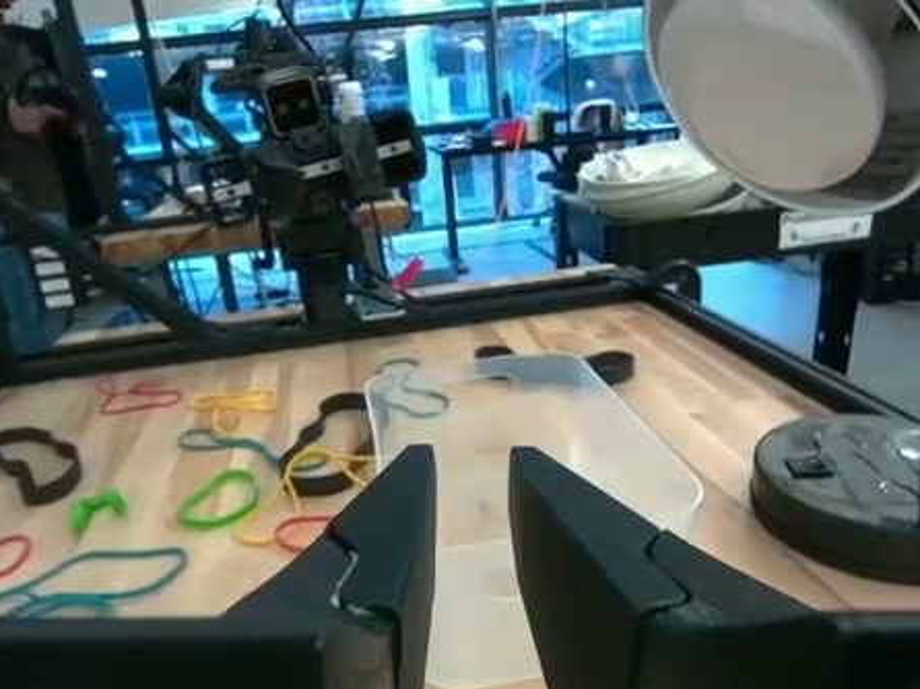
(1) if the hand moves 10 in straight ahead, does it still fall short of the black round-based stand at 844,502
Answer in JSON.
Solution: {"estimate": false}
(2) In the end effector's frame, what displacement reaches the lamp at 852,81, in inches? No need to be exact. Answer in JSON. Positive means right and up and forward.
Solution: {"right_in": 5, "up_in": 3, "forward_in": 6}
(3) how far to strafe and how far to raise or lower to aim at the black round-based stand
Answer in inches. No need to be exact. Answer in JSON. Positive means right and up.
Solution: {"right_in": 8, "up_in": -5}
